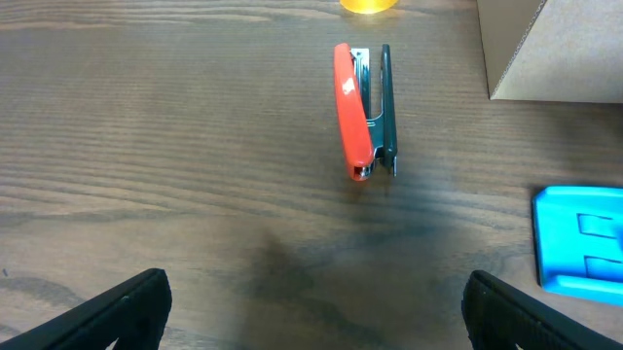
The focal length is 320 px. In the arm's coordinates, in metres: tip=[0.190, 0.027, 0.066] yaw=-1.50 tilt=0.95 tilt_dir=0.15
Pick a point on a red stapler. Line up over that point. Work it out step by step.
Red stapler: pixel (368, 131)
Where the gripper would land: (327, 311)
Offset right in the image: about 0.027 m
Offset up in the image: about 0.093 m
Image right, in the arm's axes = (cos(yaw), sin(yaw)) = (cos(-1.50), sin(-1.50)) = (0.071, -0.997)
Image up, in the arm's axes = (-sin(yaw), cos(yaw)) = (0.997, 0.071)
Move = offset right * image right + offset up * image up = 0.027 * (0.071, -0.997) + 0.093 * (0.997, 0.071) = (0.095, -0.020) m
Goal = tip + move = (0.190, 0.027) + (0.095, -0.020) = (0.285, 0.007) m
Length of the move = sqrt(0.095^2 + (-0.020)^2) = 0.097 m
Lined up already (within 0.02 m)? 0.097 >= 0.02, so no
